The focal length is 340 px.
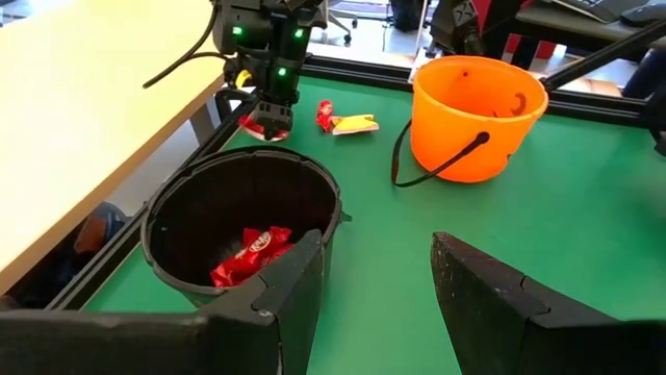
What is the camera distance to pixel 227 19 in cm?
40.4

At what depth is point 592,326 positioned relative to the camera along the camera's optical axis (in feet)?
0.144

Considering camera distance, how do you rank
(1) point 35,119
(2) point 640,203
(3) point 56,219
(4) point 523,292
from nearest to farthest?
(4) point 523,292 < (3) point 56,219 < (2) point 640,203 < (1) point 35,119

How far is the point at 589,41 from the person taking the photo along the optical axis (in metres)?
0.788

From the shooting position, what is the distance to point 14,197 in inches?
18.57

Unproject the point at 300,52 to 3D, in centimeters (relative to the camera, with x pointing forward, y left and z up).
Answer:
(46.2, 4.9, 19.0)

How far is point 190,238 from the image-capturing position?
0.365 metres

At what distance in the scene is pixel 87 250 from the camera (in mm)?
798

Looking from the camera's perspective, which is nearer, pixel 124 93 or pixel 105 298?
pixel 105 298

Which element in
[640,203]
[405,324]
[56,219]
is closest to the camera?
[405,324]

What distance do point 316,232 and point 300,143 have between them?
49.4 cm

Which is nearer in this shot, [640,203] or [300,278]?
[300,278]

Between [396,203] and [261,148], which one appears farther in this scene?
[396,203]

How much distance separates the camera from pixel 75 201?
0.467 meters

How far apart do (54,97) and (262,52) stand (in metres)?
0.503

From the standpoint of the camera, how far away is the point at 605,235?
44.6 cm

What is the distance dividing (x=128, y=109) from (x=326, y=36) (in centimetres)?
263.6

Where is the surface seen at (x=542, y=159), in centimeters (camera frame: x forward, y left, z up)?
(55.2, -34.1, 5.1)

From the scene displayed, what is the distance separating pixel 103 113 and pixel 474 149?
0.646m

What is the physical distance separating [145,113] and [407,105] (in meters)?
0.497

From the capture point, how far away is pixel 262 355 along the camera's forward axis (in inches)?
2.12

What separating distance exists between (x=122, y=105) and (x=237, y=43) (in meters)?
0.354

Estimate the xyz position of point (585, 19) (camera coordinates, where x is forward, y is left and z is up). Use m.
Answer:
(0.805, -0.602, 0.415)
